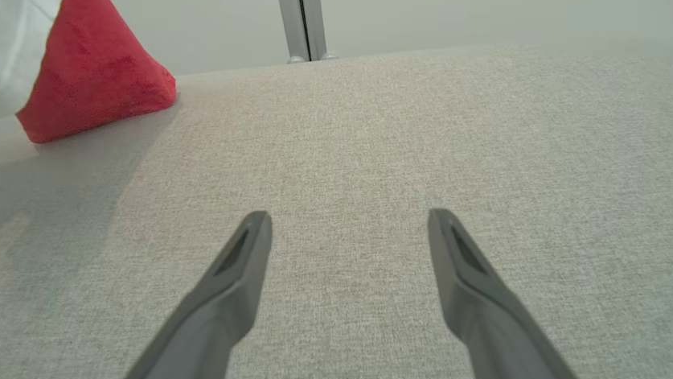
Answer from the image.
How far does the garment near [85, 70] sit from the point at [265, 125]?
I get 14.0 centimetres.
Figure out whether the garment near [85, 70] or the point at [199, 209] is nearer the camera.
The point at [199, 209] is closer.
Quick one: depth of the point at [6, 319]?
It's 20.3 centimetres away.
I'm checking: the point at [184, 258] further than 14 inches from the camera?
No.
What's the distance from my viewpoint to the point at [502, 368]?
6.7 centimetres from the camera.
